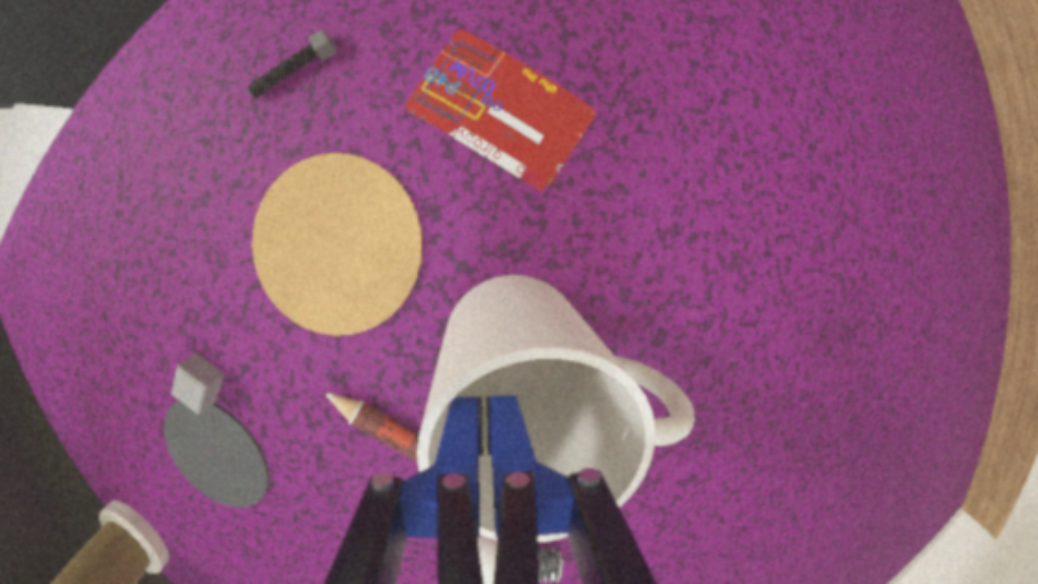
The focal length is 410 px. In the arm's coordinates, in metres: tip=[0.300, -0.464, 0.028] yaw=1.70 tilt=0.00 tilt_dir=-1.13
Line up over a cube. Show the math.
Cube: at (196, 383)
Spot straight below the gripper: (482, 323)
Offset right in the image ≈ -0.175 m
Offset up in the image ≈ -0.029 m
Image right, in the arm's axes = (cos(yaw), sin(yaw)) = (cos(1.70), sin(1.70)) = (-0.129, 0.992)
Image up, in the arm's axes = (-sin(yaw), cos(yaw)) = (-0.992, -0.129)
Move = offset right × image right + offset up × image up = -0.175 × (-0.129, 0.992) + (-0.029) × (-0.992, -0.129) = (0.051, -0.170) m
New position = tip + move = (0.300, -0.464) + (0.051, -0.170) = (0.351, -0.634) m
Length of the move = √(0.051² + (-0.170)²) = 0.177 m
Lined up already (within 0.02 m)? 0.177 ≥ 0.02, so no
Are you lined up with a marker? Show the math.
Marker: at (379, 425)
Spot straight below the gripper: (482, 323)
Offset right in the image ≈ -0.060 m
Offset up in the image ≈ -0.057 m
Image right, in the arm's axes = (cos(yaw), sin(yaw)) = (cos(1.70), sin(1.70)) = (-0.129, 0.992)
Image up, in the arm's axes = (-sin(yaw), cos(yaw)) = (-0.992, -0.129)
Move = offset right × image right + offset up × image up = -0.060 × (-0.129, 0.992) + (-0.057) × (-0.992, -0.129) = (0.064, -0.052) m
New position = tip + move = (0.300, -0.464) + (0.064, -0.052) = (0.364, -0.516) m
Length of the move = √(0.064² + (-0.052)²) = 0.082 m
Lined up (within 0.02 m)? 0.082 ≥ 0.02, so no
